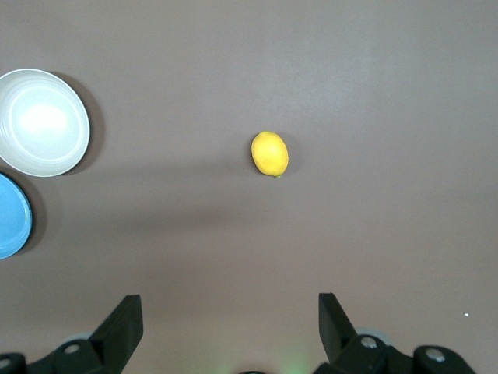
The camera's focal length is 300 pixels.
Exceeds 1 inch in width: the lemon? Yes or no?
Yes

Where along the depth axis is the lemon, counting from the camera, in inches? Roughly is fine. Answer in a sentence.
By my estimate, the lemon is 21 inches from the camera.

